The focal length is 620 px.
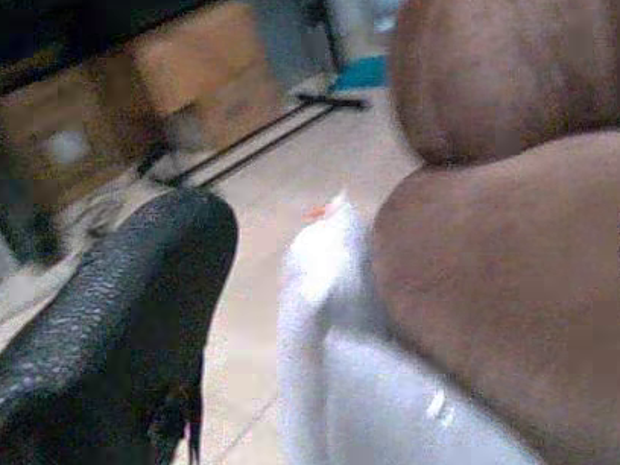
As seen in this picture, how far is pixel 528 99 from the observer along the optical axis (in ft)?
2.825

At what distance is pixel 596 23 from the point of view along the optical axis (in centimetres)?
81.9

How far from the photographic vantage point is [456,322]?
0.647 meters

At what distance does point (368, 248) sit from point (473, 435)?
0.364m

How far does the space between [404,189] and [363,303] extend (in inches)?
8.22

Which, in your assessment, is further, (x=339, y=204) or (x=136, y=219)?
(x=339, y=204)

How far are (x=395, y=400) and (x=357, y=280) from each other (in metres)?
0.219

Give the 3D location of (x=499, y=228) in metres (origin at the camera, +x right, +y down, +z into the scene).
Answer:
(0.220, -0.004, 0.704)

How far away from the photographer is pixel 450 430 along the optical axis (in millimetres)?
542

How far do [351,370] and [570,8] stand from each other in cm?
58.6

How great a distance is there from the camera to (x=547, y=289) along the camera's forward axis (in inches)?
23.85

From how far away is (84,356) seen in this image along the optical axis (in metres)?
0.065

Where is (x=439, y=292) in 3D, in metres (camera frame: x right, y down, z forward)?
(0.144, 0.066, 0.682)

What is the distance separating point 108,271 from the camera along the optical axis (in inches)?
2.89

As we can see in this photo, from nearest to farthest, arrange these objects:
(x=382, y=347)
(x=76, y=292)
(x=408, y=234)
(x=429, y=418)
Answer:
1. (x=76, y=292)
2. (x=429, y=418)
3. (x=382, y=347)
4. (x=408, y=234)

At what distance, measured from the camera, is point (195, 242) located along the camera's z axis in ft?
0.278

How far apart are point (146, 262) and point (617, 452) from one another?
1.795 feet

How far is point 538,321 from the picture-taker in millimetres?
588

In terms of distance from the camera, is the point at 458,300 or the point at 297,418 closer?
the point at 458,300

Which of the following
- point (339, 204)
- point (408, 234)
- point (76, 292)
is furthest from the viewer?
point (339, 204)

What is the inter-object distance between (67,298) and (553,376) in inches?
21.94

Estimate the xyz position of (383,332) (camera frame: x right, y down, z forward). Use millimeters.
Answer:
(90, 119, 751)

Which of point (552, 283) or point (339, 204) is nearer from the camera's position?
point (552, 283)
